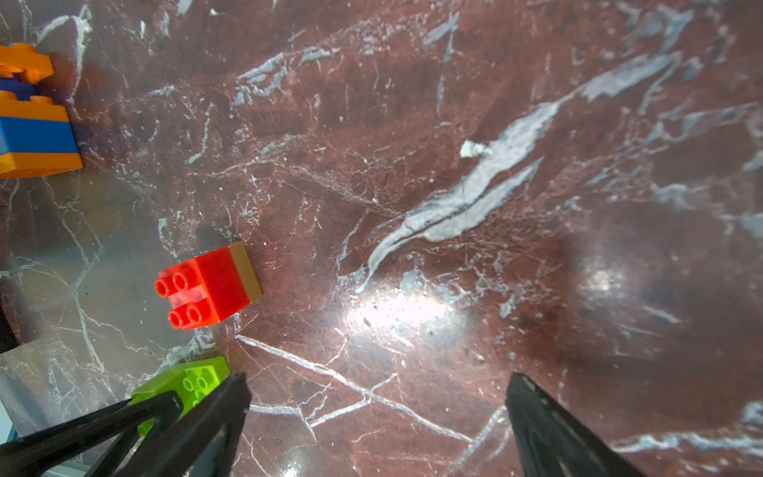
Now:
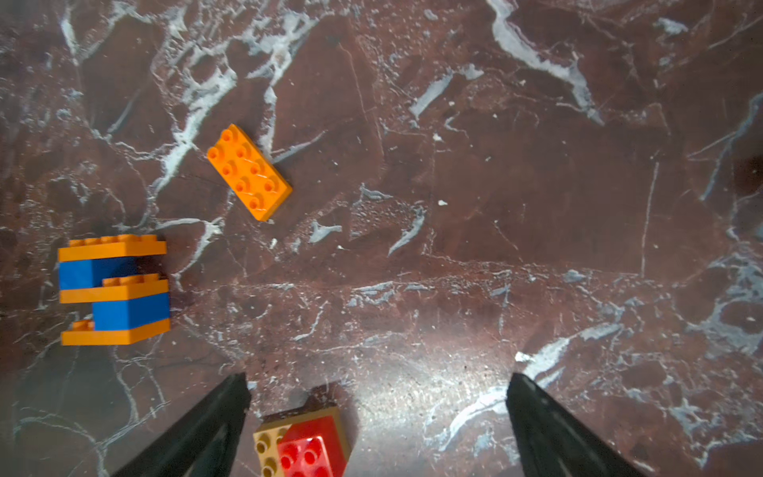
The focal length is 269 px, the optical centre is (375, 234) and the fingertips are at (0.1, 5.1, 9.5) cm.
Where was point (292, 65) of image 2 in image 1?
out of view
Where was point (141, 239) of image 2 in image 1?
[14, 48]
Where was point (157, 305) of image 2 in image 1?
[58, 135]
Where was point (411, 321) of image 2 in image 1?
[311, 115]
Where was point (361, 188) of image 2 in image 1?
out of view
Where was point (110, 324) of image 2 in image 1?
out of view
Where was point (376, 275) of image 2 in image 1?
[261, 47]
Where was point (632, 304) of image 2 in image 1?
out of view
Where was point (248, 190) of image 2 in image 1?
out of view
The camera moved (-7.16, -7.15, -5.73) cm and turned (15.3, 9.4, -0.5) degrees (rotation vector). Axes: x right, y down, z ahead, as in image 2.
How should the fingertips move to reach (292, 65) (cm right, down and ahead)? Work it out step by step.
Same point in image 1: out of view, so can't triangulate
Estimated depth ≈ 19.9 cm
Right of the camera ≈ -6.1 cm
Down from the camera ≈ -11.7 cm
Offset = (right, down, depth) − fingertips = (-6.1, -11.7, 19.9) − (0.1, 5.1, 9.5) = (-6.2, -16.8, 10.4) cm
Is that point where the fingertips would close? no
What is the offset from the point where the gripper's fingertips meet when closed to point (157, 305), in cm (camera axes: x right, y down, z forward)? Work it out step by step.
Same point in image 1: (58, 135)
Lens distortion: small
Corrected for the turn = (58, 135) rotated by (-15.3, -9.4, 0.5) degrees = (-41, 194)
Parallax in x = -41 − 157 = -198 px
Pixels from centre = -41 − 375 = -416 px
Depth = (focal length × move right − pixels from centre × move ahead) ÷ parallax = (269 × (-7.16) − (-416) × (-5.73)) ÷ (-198) = (-1926.04 − 2383.68) ÷ (-198) = -4309.72 ÷ (-198) = 21.8 cm
Right of the camera ≈ -17.7 cm
Down from the camera ≈ 5.4 cm
Offset = (right, down, depth) − fingertips = (-17.7, 5.4, 21.8) − (0.1, 5.1, 9.5) = (-17.8, 0.3, 12.3) cm
Is that point where the fingertips would close? no
